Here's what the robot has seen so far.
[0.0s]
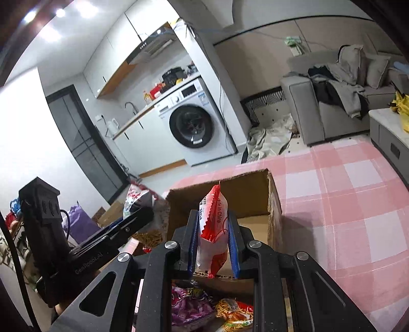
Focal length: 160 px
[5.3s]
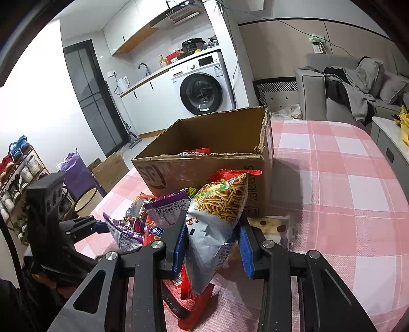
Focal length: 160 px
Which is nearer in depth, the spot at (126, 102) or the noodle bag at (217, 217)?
the noodle bag at (217, 217)
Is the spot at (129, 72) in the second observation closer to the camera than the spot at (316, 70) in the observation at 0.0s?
no
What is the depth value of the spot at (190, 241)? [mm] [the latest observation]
93 millimeters
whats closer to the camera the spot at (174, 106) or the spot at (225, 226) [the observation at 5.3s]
the spot at (225, 226)
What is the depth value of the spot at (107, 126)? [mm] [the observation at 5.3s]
2230 millimeters
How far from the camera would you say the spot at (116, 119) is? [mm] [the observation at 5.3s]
2348 millimeters
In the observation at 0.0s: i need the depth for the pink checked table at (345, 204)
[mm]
229 millimeters
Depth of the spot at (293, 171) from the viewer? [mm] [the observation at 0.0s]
388 millimeters
